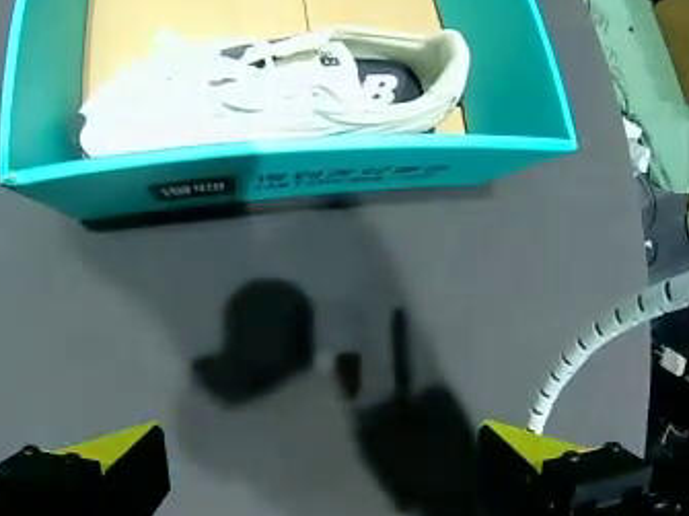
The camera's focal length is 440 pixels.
### Point (309, 313) closer than point (554, 107)? (yes/no)
no

### Point (138, 360) closer than point (159, 64)? (yes/no)
no

### Point (472, 190) closer than point (140, 420)? (yes/no)
no

